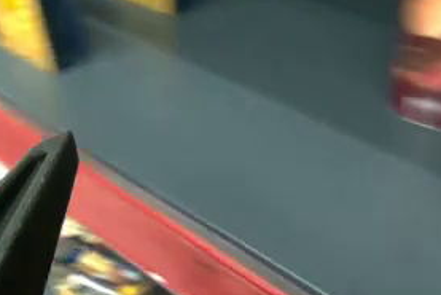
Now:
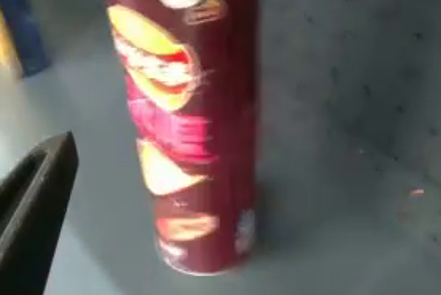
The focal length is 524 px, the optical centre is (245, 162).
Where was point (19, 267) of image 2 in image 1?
on the gripper
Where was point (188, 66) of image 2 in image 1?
out of view
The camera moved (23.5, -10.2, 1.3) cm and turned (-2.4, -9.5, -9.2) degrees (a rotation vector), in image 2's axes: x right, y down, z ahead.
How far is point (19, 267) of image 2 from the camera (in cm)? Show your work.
Same point in image 1: it moves with the camera, so can't triangulate
Depth ≈ 9.1 cm
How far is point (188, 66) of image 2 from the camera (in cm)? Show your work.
Same point in image 1: out of view, so can't triangulate
Depth ≈ 22.4 cm
